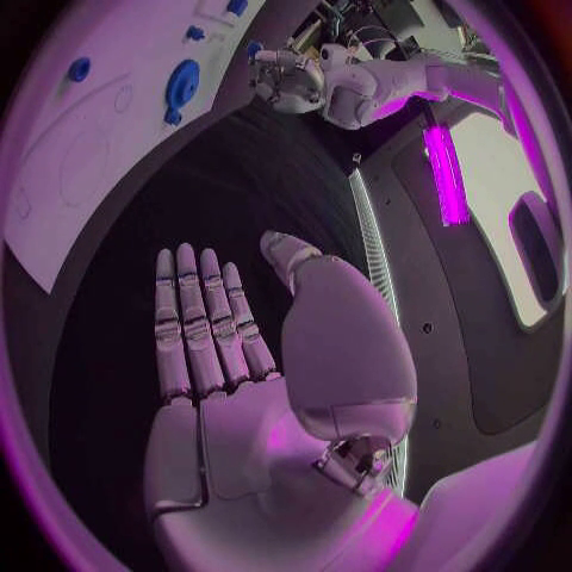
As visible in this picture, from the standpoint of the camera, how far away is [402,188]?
1741 millimetres

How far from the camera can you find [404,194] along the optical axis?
5.566 ft

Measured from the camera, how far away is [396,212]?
5.873 ft
